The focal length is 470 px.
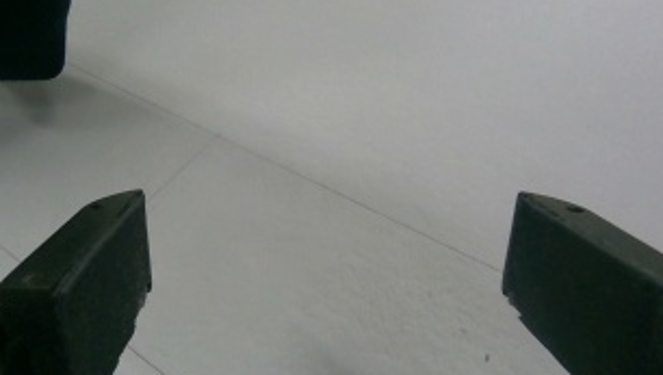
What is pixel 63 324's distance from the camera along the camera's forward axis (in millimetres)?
62

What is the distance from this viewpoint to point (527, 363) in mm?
151

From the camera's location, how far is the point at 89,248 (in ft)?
0.238

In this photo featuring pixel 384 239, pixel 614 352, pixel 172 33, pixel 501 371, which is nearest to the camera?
pixel 614 352

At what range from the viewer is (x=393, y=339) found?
0.506 ft

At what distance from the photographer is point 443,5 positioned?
0.957 feet

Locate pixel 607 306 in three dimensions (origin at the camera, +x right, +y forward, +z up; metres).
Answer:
(0.045, 0.081, -0.020)

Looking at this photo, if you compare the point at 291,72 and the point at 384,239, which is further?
the point at 291,72

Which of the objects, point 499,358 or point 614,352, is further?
point 499,358

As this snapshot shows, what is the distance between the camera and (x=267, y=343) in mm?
150

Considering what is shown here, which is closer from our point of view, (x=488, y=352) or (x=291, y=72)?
(x=488, y=352)

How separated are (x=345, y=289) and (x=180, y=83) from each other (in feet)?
0.456

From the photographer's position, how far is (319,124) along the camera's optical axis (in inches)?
8.59

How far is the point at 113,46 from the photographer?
0.830 ft

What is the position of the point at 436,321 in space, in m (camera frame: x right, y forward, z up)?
(0.034, 0.159, -0.044)

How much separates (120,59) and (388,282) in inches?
7.37

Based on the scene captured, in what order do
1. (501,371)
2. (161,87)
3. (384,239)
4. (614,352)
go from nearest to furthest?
(614,352), (501,371), (384,239), (161,87)

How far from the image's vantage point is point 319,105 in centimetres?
22.7

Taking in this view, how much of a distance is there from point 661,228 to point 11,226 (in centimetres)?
25.2

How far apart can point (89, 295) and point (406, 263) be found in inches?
4.81

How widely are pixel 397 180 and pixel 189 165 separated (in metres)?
0.088

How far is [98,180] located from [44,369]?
14.3 cm

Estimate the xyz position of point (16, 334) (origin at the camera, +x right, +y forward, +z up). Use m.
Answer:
(-0.045, 0.062, -0.021)
